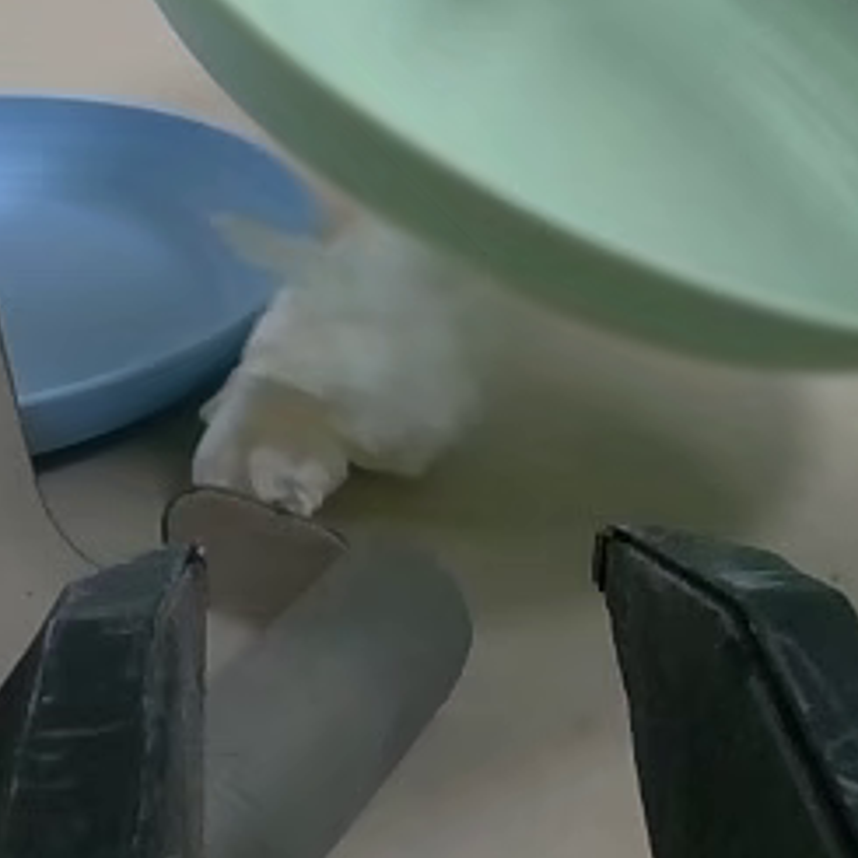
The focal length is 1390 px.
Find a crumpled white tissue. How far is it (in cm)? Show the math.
Pixel: (344, 362)
Opposite edges: (254, 334), (464, 432)
Span in pixels = sqrt((464 - 254)^2 + (432 - 334)^2) = 232 px
Real span: about 4.6 cm
Distance = focal length * real span / span in pixels = 1390 * 4.6 / 232 = 27.6 cm
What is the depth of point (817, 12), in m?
0.33
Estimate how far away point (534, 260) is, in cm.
20.5
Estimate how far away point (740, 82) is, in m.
0.33
